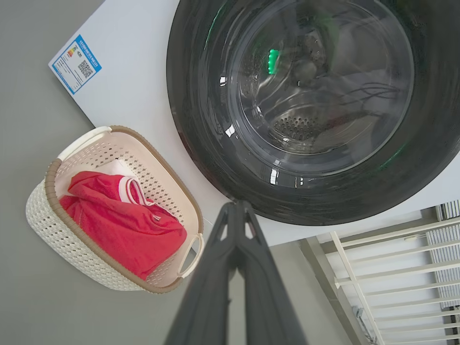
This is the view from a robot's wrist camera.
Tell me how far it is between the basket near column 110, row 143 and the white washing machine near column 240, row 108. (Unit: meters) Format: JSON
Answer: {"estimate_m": 0.247}
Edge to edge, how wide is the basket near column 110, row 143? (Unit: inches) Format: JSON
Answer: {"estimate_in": 10.7}
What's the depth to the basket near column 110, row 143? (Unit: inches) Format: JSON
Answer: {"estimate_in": 16.8}
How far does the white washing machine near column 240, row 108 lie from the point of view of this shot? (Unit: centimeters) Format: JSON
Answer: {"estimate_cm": 41.3}
